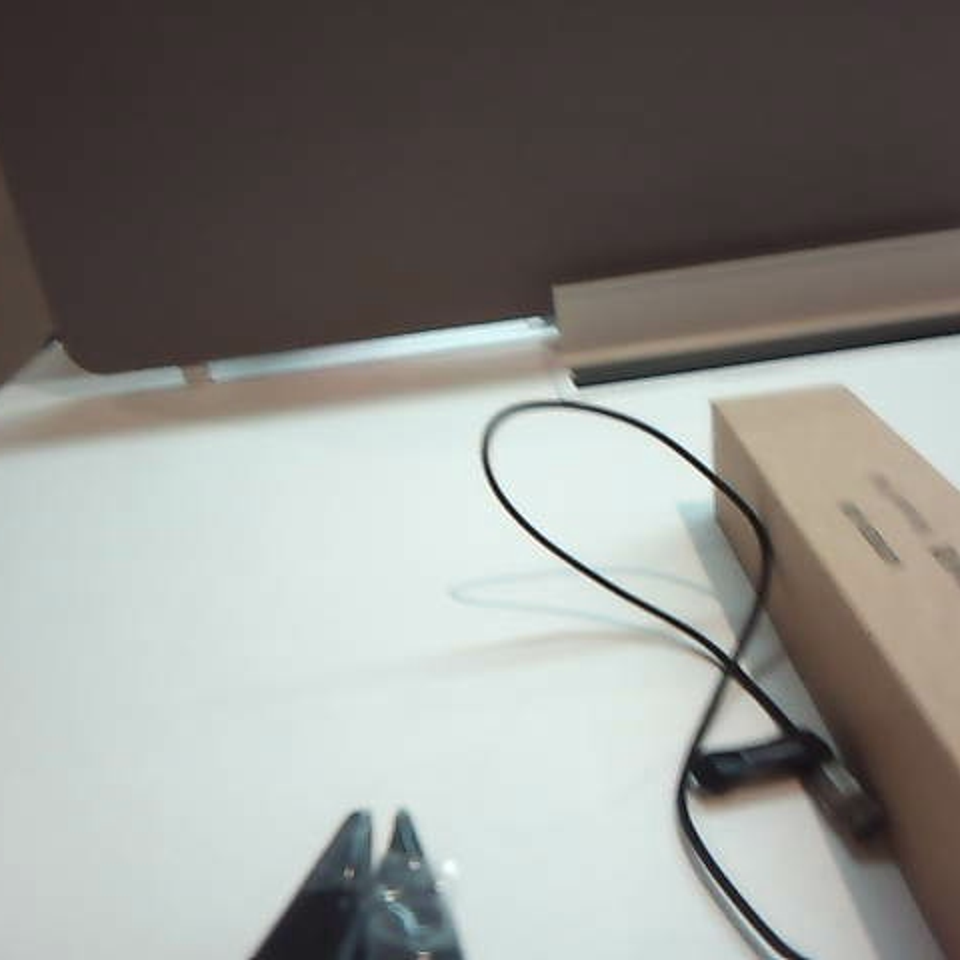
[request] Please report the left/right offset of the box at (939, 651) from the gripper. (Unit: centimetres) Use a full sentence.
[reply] Taken left-right from the claw, the box at (939, 651) is located 14.5 centimetres right.
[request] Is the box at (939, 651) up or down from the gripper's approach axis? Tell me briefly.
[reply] Shift down.
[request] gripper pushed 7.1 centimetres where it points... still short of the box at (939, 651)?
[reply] yes
